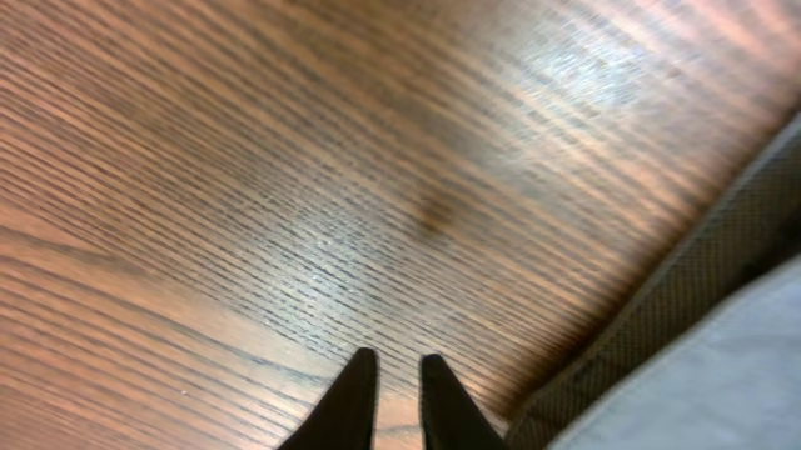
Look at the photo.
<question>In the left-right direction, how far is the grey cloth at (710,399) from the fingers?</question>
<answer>Right: 4.2 inches</answer>
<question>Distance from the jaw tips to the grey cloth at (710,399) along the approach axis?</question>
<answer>1.0 inches</answer>
